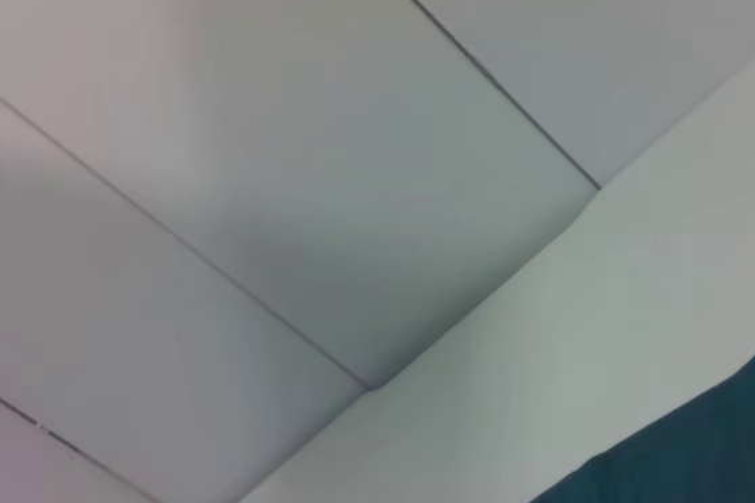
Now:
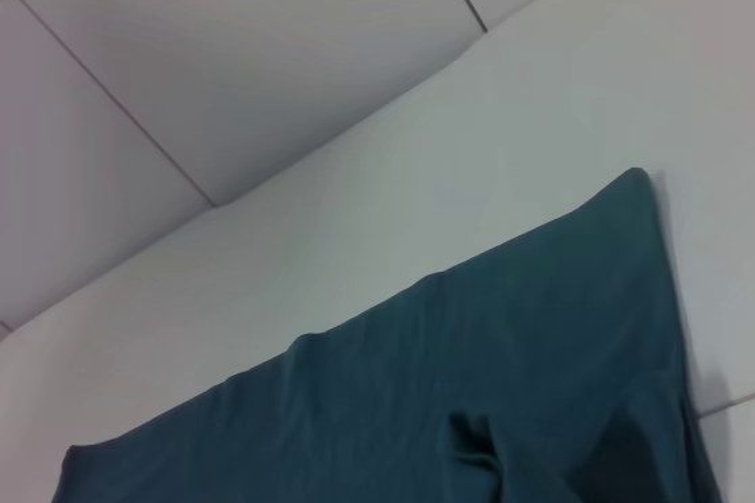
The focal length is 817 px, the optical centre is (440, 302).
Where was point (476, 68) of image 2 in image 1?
[597, 227]
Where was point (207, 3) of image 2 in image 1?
[341, 215]
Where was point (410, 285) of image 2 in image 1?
[576, 467]
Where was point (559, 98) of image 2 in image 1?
[688, 252]
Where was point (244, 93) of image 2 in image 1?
[382, 285]
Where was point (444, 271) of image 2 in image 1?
[607, 451]
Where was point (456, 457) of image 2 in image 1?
out of view
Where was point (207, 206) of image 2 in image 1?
[363, 390]
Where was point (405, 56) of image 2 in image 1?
[525, 225]
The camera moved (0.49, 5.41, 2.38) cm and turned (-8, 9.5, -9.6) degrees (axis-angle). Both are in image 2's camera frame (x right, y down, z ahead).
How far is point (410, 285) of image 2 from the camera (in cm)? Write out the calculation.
In image 1: (576, 467)
Lens distortion: small
Corrected for the turn = (576, 467) rotated by (8, -9.5, 9.6) degrees = (419, 358)
Shift in y = 358 - 285 = 73 px
Pixels from centre = 358 - 302 = 56 px
Depth = (focal length · move down - pixels from centre · move ahead) / shift = (817 · 5.41 - 56 · 2.38) / 73 = (4419.97 - 133.28) / 73 = 4286.69 / 73 = 58.7 cm
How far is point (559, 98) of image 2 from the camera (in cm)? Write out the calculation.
In image 1: (688, 252)
Lens distortion: small
Corrected for the turn = (688, 252) rotated by (8, -9.5, 9.6) degrees = (563, 170)
Shift in y = 170 - 98 = 72 px
Pixels from centre = 170 - 302 = -132 px
Depth = (focal length · move down - pixels from centre · move ahead) / shift = (817 · 5.41 - (-132) · 2.38) / 72 = (4419.97 - (-314.16)) / 72 = 4734.13 / 72 = 65.8 cm
